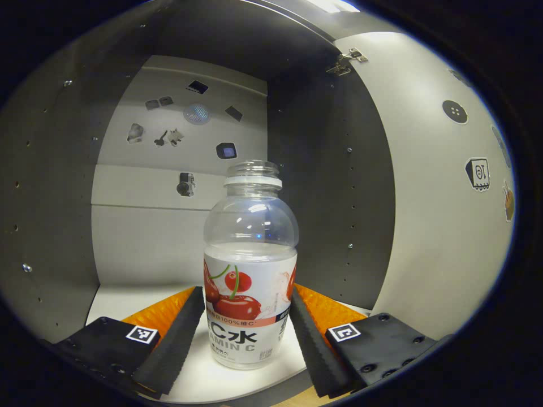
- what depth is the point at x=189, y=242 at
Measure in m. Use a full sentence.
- The distance between the lens and the point at x=189, y=242 is 0.309 m.
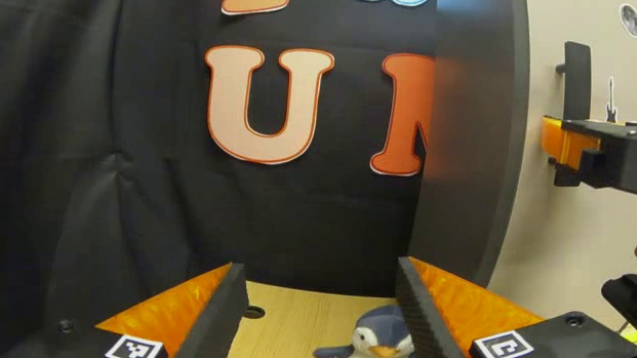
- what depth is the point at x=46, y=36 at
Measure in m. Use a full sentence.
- The distance between the lens and the point at x=46, y=36 is 0.504 m.
